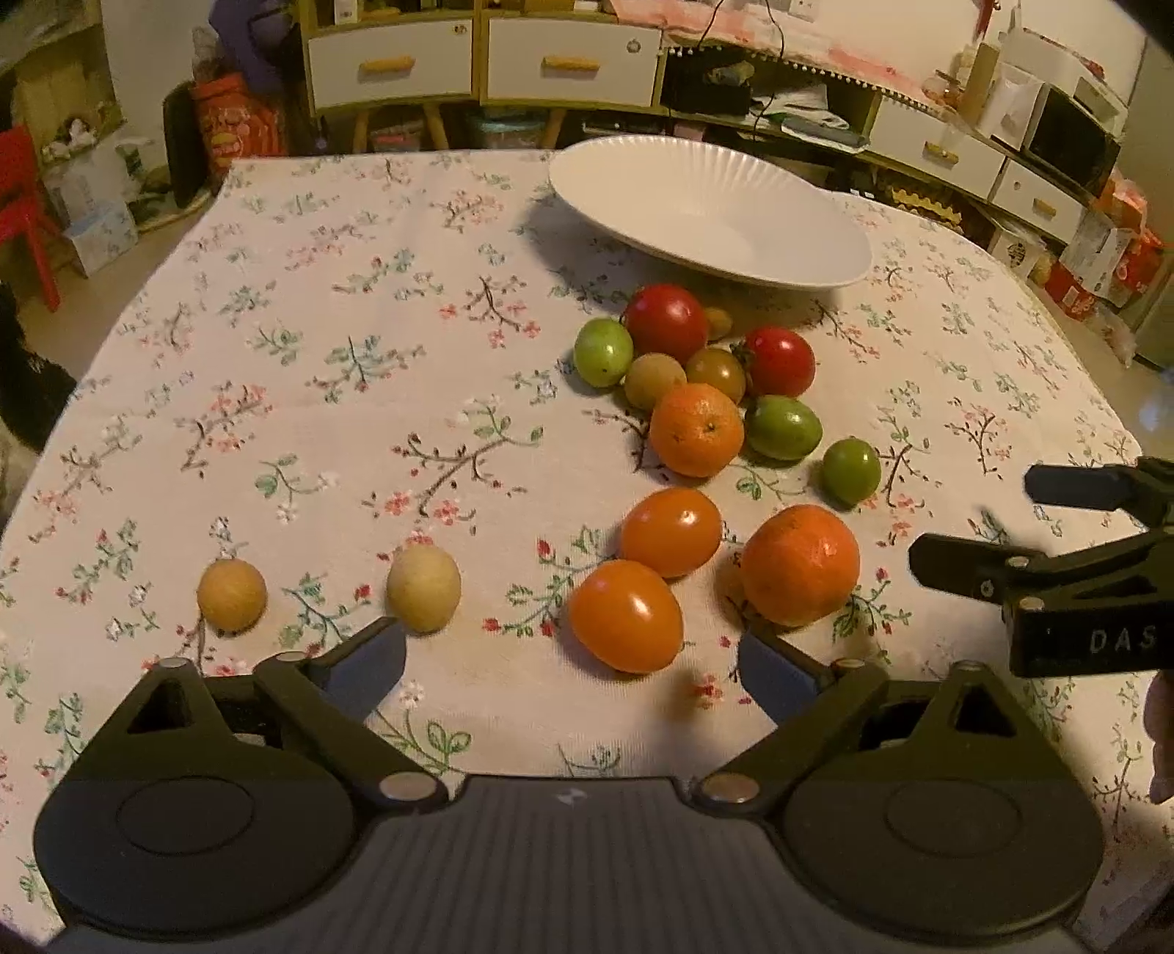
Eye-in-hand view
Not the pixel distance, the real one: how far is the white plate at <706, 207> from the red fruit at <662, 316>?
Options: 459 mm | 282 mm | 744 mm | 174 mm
174 mm

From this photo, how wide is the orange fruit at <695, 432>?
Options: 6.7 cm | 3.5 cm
3.5 cm

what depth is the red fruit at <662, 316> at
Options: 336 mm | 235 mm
235 mm

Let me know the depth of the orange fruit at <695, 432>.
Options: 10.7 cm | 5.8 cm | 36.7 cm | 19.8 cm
19.8 cm

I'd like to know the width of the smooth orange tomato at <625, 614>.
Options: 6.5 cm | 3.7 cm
3.7 cm

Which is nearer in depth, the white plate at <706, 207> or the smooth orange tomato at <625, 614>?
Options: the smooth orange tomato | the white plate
the smooth orange tomato

